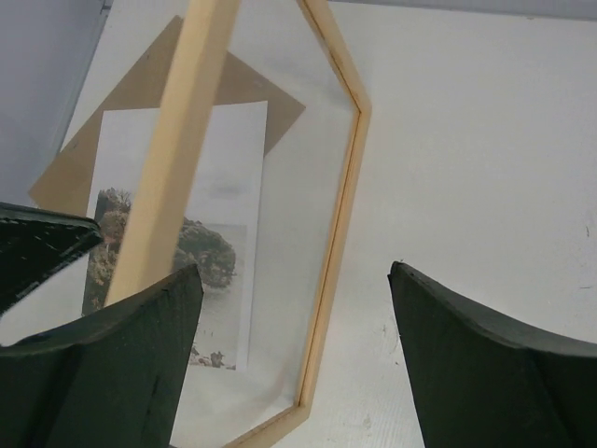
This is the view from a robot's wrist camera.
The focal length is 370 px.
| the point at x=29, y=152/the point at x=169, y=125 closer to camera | point at x=169, y=125 |
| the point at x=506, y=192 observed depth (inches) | 18.5 |
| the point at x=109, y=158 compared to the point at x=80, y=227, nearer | point at x=80, y=227 |
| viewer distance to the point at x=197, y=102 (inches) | 7.9 |
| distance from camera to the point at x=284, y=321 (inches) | 19.5 |
